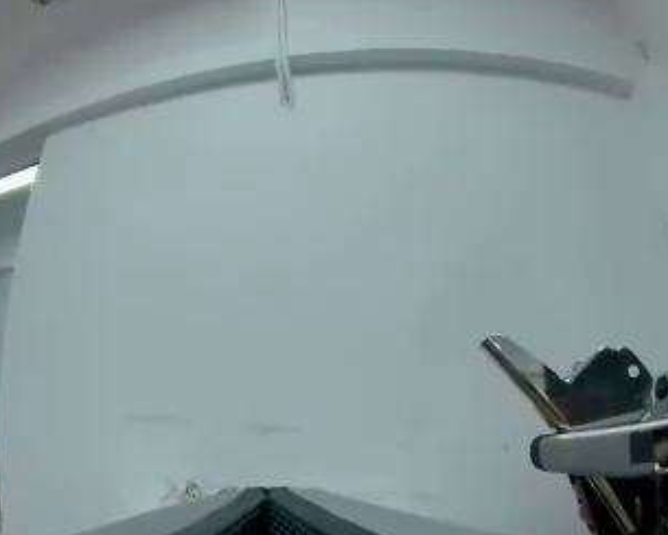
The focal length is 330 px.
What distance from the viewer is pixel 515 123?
1015 mm

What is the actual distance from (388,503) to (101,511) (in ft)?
2.657

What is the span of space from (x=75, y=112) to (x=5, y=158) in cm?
60.2

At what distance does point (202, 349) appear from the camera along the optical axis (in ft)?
2.597

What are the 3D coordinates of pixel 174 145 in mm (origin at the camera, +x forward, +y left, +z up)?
(1013, 512, 426)

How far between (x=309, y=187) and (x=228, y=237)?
0.267 meters

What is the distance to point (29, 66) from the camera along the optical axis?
124.8 cm

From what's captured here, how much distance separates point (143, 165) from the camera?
3.262ft

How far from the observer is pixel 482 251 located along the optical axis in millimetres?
876

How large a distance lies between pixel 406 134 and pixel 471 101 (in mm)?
273

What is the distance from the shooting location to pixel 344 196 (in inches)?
36.51

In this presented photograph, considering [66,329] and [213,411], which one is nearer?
[213,411]

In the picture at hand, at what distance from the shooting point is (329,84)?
1069mm

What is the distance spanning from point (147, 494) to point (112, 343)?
0.450 meters

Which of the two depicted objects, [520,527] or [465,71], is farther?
[465,71]

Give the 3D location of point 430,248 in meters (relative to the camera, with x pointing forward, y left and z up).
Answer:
(0.877, -0.249, 0.051)

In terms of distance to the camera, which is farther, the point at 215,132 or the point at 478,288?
the point at 215,132

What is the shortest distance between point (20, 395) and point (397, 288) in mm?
1247

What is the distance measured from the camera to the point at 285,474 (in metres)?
0.690

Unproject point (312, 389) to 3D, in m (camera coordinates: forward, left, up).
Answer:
(0.761, 0.046, -0.291)

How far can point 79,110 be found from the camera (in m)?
1.058
